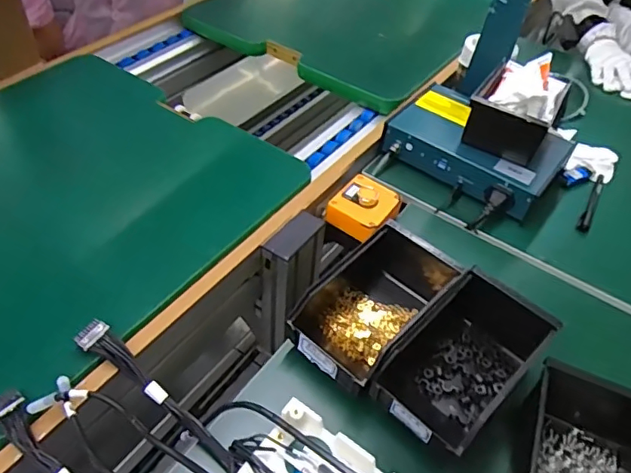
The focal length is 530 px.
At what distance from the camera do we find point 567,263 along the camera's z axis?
0.708 meters

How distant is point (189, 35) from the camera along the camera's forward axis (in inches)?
39.12

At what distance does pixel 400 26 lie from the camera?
1951mm

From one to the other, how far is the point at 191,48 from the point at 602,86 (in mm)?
762

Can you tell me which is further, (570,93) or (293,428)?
(570,93)

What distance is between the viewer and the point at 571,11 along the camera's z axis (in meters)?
1.115

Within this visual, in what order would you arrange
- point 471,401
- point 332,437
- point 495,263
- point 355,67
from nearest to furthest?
1. point 332,437
2. point 471,401
3. point 495,263
4. point 355,67

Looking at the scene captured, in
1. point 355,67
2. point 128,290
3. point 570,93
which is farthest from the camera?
point 355,67

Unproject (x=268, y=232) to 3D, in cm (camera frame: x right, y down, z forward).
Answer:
(-5.7, -0.5, 64.2)

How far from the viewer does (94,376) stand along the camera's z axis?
1.614 ft

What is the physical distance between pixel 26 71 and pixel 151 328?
540 mm

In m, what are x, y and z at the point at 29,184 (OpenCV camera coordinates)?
(-0.464, -0.085, 0.838)

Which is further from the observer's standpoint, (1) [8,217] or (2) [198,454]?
(1) [8,217]

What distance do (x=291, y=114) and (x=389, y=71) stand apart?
768mm

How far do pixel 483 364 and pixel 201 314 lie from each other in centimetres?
30.8

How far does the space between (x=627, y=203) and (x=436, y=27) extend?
128.8cm

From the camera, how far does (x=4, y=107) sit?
79.3 cm

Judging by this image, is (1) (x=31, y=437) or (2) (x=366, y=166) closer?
(1) (x=31, y=437)

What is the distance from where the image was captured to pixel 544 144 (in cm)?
77.1

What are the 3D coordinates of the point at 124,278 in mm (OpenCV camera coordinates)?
(-277, 61, 756)

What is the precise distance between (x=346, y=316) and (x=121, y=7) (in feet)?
2.802

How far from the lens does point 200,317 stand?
22.92 inches

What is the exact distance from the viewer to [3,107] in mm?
792
